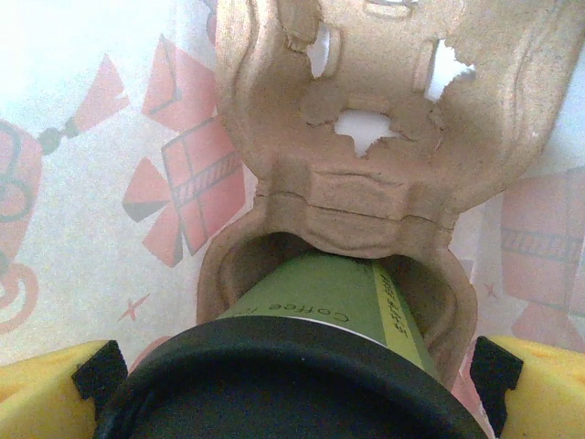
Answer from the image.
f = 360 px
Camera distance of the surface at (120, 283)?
20.9 cm or so.

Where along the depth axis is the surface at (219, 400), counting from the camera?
About 6.5 cm.

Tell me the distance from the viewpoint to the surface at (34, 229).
Maybe 20.9 cm.

